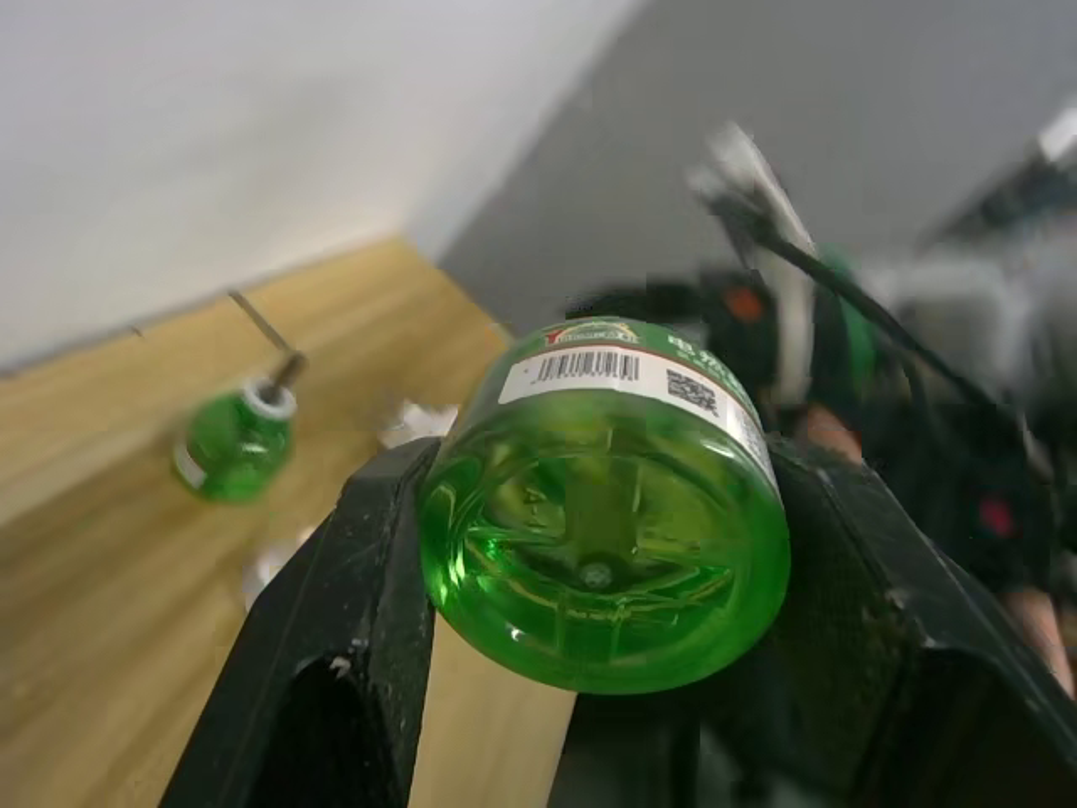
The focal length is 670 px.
I'd like to know the width of the green bottle.
Answer: About 0.042 m.
